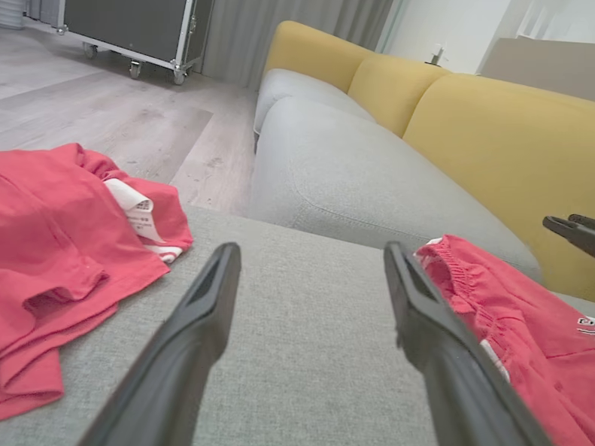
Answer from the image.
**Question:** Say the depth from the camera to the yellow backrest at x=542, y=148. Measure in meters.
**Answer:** Its depth is about 0.856 meters.

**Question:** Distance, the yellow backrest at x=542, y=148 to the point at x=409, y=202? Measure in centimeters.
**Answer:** Roughly 43.8 centimeters.

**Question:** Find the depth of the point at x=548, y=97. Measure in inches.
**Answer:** 37.2 inches or so.

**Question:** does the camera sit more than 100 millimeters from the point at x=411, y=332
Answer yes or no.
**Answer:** No.

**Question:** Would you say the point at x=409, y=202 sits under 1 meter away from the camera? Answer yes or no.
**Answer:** Yes.

